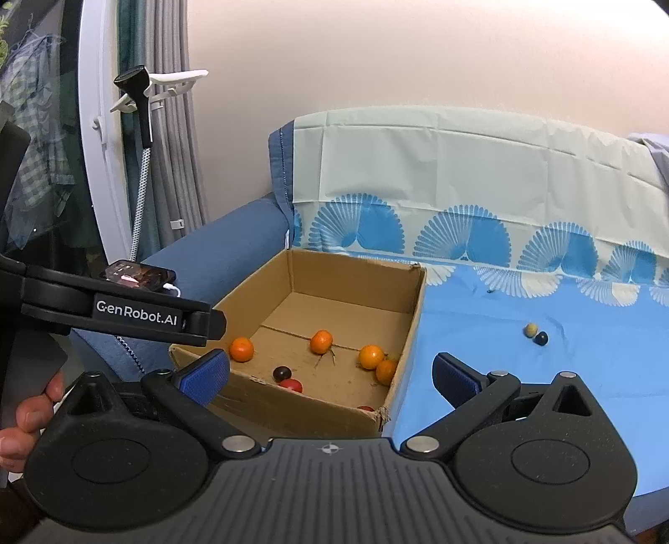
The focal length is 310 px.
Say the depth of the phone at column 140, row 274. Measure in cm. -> 46.1 centimeters.
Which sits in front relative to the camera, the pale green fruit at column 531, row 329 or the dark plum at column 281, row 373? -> The dark plum.
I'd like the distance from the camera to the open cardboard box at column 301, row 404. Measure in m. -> 0.310 meters.
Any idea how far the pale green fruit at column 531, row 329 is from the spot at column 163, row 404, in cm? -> 64.0 centimeters.
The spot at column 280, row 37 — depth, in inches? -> 32.5 inches.
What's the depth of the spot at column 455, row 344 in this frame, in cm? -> 54.4 centimeters.
